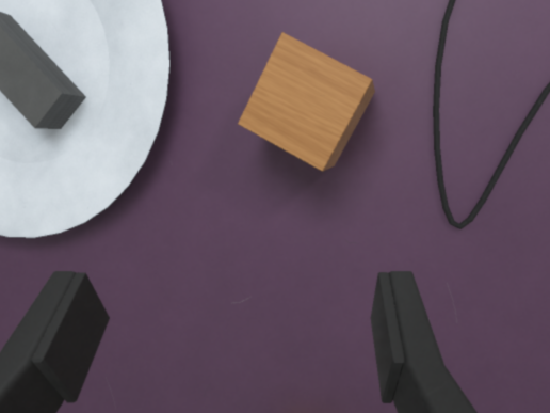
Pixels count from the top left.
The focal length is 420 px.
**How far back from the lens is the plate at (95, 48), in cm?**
30.2 cm from the camera.

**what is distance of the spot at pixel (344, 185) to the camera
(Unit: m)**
The camera is 0.275 m from the spot at pixel (344, 185).

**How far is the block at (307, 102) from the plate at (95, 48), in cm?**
Roughly 17.3 cm in a straight line.

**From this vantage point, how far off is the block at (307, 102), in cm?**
Maybe 22.1 cm.

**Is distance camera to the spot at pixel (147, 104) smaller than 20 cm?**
no

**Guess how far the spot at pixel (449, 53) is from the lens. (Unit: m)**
Its depth is about 0.247 m.

